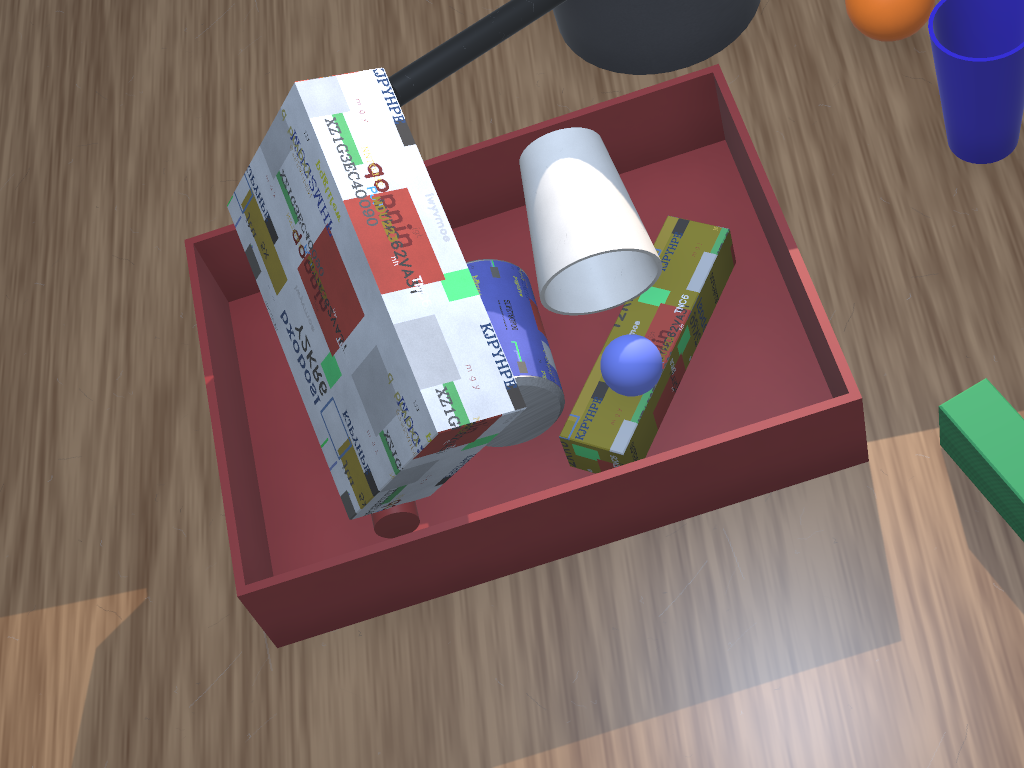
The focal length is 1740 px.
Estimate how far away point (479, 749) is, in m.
1.061
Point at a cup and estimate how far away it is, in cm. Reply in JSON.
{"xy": [583, 226], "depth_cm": 111.0}
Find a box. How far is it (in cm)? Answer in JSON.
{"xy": [676, 334], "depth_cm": 114.6}
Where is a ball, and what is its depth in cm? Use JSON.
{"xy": [631, 365], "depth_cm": 109.6}
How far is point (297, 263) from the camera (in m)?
1.077
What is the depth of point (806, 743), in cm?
101.7
